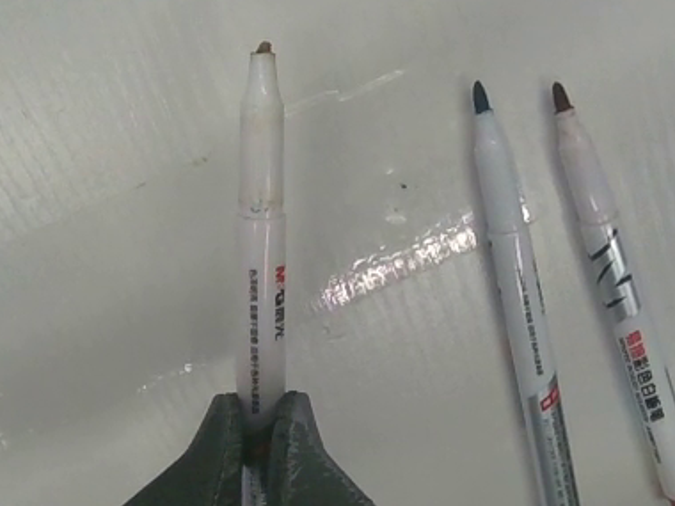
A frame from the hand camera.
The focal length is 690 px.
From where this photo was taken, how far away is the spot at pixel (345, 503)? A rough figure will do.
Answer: 9 centimeters.
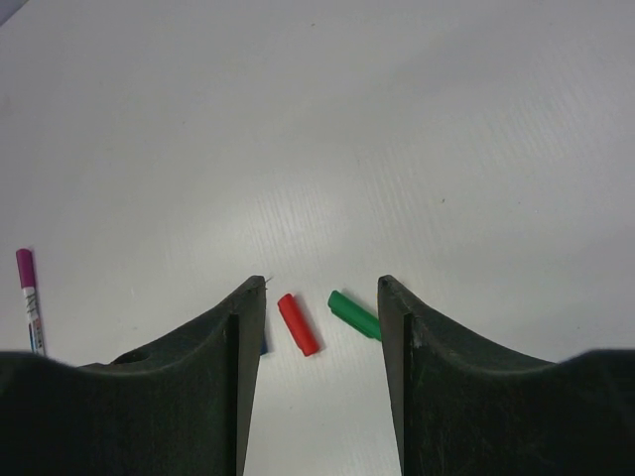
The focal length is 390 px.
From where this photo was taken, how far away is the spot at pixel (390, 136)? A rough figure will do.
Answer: 25 centimeters.
